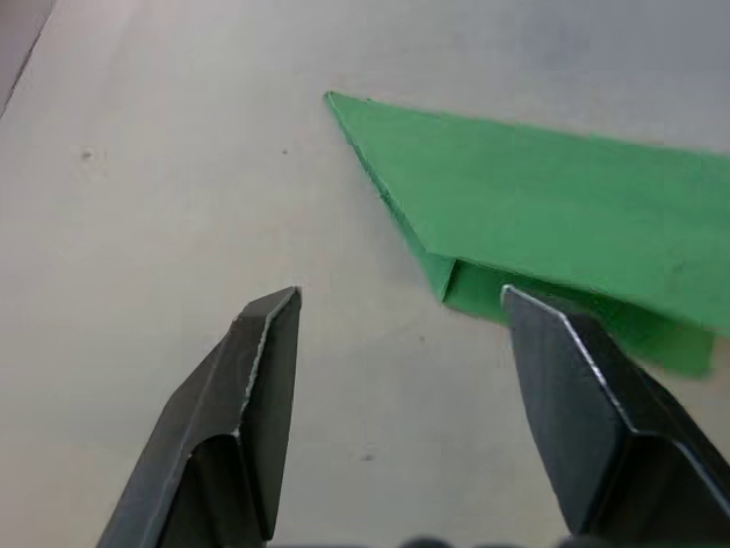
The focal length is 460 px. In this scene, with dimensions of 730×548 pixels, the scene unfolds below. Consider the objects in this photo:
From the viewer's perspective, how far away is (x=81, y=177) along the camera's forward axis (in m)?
0.180

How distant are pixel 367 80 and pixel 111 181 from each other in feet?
0.348

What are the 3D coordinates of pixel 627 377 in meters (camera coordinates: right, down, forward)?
(0.037, 0.015, 0.063)

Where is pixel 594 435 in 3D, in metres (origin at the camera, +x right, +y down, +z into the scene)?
(0.033, 0.023, 0.065)

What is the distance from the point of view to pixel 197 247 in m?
0.154

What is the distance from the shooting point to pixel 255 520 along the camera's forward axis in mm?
65

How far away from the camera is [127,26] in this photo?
217 millimetres

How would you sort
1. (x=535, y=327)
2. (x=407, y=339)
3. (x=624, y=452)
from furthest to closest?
(x=407, y=339), (x=535, y=327), (x=624, y=452)

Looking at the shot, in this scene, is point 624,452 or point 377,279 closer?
point 624,452

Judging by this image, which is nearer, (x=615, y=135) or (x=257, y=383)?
(x=257, y=383)

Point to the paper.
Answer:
(551, 217)

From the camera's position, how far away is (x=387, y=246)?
145 mm

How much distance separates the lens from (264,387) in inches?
2.68

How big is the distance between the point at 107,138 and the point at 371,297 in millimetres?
134

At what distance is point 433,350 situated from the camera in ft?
0.406

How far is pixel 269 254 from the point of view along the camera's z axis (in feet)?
0.488

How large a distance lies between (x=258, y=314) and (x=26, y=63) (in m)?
0.232
